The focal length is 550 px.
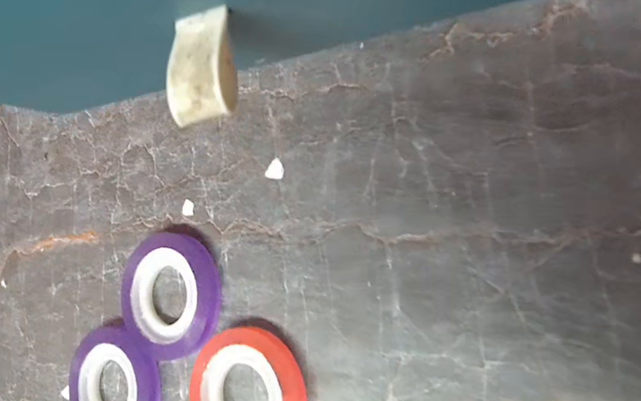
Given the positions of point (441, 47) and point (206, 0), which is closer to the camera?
point (206, 0)

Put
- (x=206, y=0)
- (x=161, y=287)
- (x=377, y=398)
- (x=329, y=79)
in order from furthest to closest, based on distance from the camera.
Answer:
(x=161, y=287) → (x=329, y=79) → (x=377, y=398) → (x=206, y=0)

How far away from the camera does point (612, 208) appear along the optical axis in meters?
0.182

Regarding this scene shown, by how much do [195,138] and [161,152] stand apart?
0.021m

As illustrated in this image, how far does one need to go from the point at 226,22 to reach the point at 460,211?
4.51 inches

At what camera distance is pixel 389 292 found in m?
0.208

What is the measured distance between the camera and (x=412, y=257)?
0.206m

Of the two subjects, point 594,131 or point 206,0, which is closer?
point 206,0

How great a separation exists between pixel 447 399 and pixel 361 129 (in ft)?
0.311

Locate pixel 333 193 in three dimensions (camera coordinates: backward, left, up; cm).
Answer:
(-22.1, -0.3, 0.3)

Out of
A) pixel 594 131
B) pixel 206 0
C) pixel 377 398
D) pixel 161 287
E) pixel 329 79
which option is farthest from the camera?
pixel 161 287

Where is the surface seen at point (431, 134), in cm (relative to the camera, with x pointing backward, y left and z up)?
(-20.7, -3.8, 2.3)

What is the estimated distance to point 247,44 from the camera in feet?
0.441

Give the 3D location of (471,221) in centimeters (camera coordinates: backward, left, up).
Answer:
(-19.8, -4.9, -0.6)

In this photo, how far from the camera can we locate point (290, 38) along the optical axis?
0.439 ft

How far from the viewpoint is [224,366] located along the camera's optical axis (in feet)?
0.751

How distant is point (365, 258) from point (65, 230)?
17.3 centimetres

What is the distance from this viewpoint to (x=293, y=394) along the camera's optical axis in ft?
0.702

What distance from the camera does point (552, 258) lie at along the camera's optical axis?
187 mm

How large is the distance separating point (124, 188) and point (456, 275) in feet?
0.544

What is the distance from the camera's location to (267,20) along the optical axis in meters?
0.123

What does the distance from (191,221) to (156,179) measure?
3.1 centimetres
